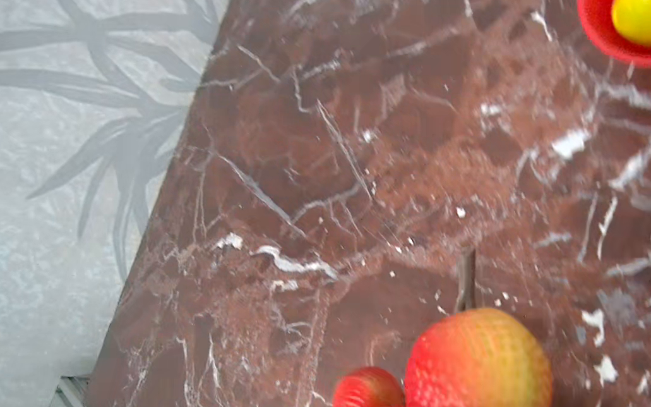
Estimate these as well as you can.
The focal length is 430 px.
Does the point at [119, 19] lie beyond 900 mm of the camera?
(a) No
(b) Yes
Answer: (a)
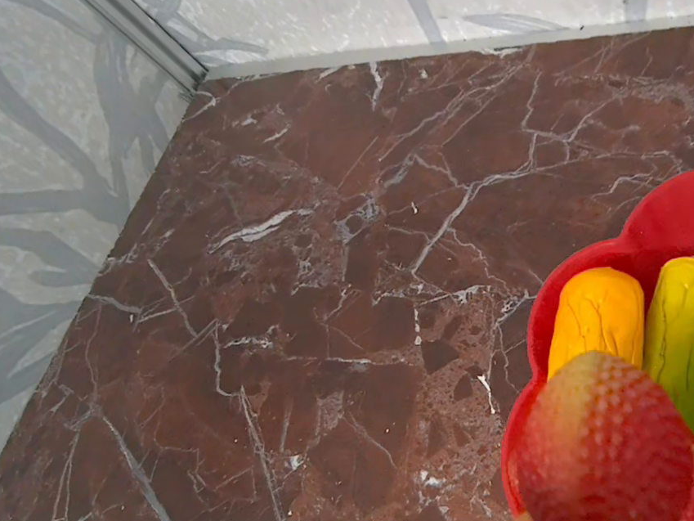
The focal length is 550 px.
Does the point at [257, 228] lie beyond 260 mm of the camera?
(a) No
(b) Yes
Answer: (b)
